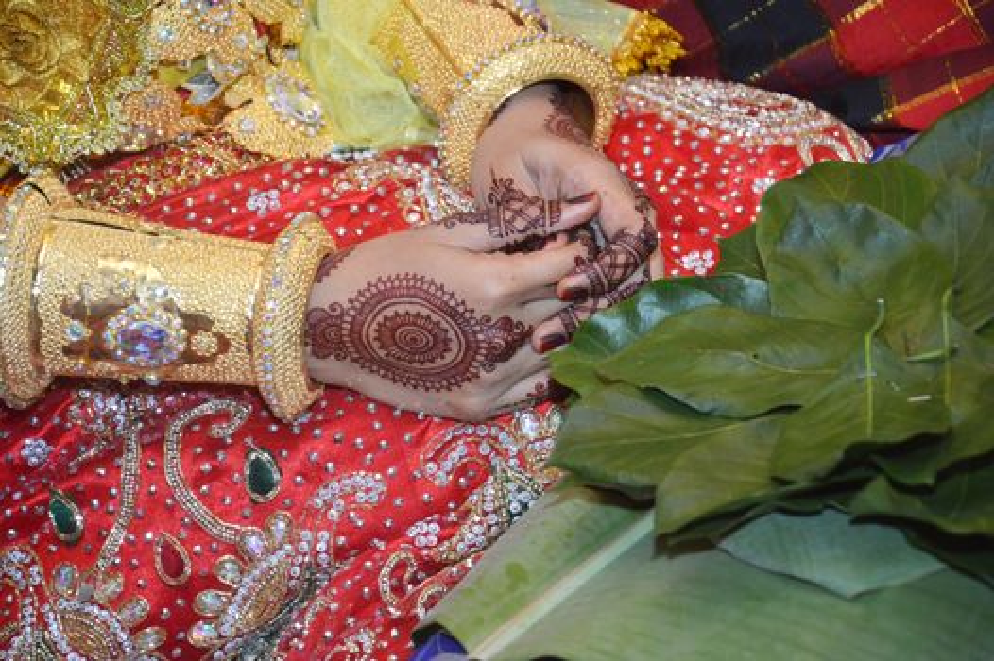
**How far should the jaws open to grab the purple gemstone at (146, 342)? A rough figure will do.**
Looks like 23 millimeters.

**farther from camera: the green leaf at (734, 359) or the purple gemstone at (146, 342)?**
That's the purple gemstone.

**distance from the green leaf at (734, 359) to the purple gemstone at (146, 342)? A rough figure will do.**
roughly 368 millimeters

